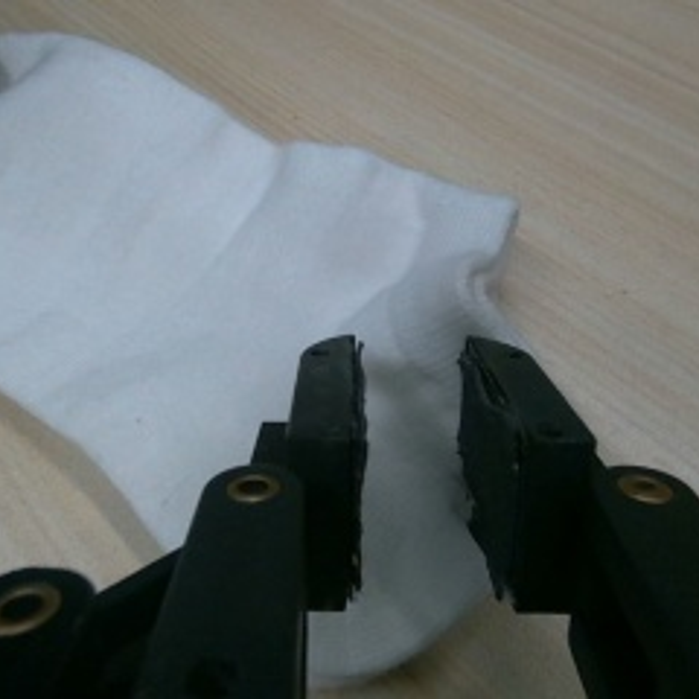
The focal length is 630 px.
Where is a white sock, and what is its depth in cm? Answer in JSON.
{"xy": [138, 249], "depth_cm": 13.8}
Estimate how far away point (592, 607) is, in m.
0.068
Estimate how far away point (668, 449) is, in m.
0.117
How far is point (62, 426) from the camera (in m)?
0.117
